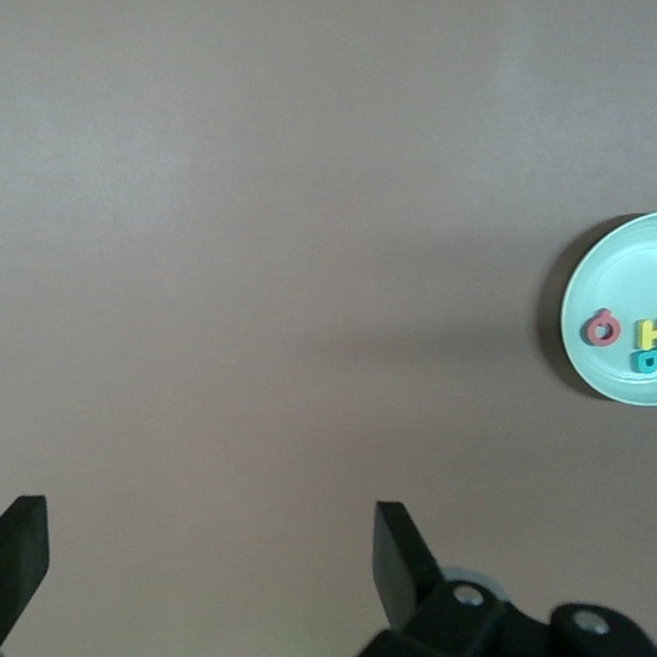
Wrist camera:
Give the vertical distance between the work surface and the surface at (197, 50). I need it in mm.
Around 0 millimetres.

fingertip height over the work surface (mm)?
Around 427 millimetres.

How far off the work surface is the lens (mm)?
Around 575 millimetres.

